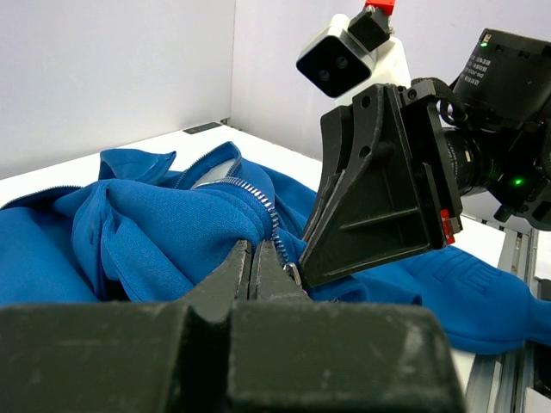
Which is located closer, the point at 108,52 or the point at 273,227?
the point at 273,227

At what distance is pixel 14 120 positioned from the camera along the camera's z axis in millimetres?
537

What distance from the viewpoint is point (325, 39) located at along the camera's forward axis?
8.66 inches

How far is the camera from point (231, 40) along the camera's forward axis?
83.3 cm

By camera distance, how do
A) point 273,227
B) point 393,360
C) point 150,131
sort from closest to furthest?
point 393,360, point 273,227, point 150,131

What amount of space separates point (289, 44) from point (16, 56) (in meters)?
0.516

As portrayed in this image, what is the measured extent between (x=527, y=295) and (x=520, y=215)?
0.567 feet

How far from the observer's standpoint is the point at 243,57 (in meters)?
0.844

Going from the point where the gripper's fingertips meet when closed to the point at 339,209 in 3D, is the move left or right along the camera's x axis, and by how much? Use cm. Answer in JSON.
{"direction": "right", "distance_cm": 4.2}

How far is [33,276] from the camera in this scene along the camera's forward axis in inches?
9.18

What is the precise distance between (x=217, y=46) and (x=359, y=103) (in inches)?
27.95

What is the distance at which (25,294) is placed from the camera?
8.70 inches

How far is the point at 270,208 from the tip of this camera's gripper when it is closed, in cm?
2.2

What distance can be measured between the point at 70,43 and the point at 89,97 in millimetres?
94

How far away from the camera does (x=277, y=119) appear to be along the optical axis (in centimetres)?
85.3

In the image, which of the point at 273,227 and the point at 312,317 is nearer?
the point at 312,317

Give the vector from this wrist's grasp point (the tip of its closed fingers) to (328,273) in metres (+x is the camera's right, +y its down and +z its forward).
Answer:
(0.035, 0.015, 0.021)

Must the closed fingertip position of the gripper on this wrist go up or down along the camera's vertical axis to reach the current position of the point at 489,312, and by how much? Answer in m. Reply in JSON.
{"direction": "down", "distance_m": 0.098}

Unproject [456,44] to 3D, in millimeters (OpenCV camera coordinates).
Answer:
(325, -286, 578)

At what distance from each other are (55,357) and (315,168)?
70.4 centimetres

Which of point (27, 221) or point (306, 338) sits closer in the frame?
point (306, 338)

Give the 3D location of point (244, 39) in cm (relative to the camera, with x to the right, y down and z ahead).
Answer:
(-5.9, -41.7, 82.0)

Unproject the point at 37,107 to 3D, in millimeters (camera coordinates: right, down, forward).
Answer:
(-385, -171, 556)

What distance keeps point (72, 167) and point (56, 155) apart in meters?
0.038

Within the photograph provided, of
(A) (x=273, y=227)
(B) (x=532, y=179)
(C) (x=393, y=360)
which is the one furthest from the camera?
(B) (x=532, y=179)

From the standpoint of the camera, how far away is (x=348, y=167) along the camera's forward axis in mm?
192

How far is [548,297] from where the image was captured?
0.445m
